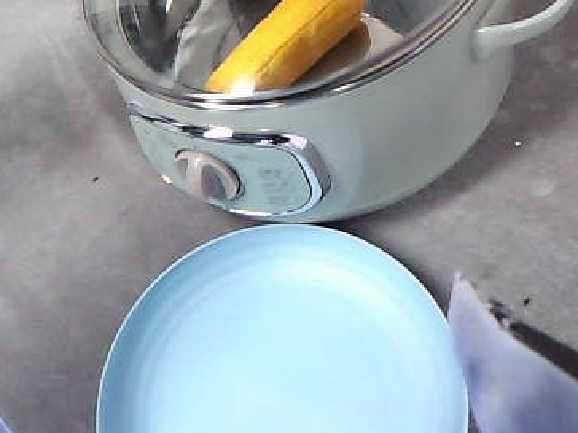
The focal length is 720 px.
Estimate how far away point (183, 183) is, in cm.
41.5
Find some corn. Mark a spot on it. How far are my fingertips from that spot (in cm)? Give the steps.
Where the fingertips would meet: at (209, 311), depth ≈ 13.4 cm
Corn: at (319, 11), depth ≈ 44.1 cm
Forward = object depth − fingertip depth = 44.1 − 13.4 = 30.7 cm
Right of the fingertips ≈ 6.7 cm
Down from the fingertips ≈ -12.5 cm
Distance = √(forward² + right² + down²) = √(30.7² + 6.7² + (-12.5)²) = 33.8 cm
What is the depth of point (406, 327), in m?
0.40
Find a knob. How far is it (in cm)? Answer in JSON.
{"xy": [209, 179], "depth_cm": 39.3}
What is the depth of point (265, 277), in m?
0.44
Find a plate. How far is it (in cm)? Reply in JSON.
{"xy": [281, 378], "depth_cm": 40.5}
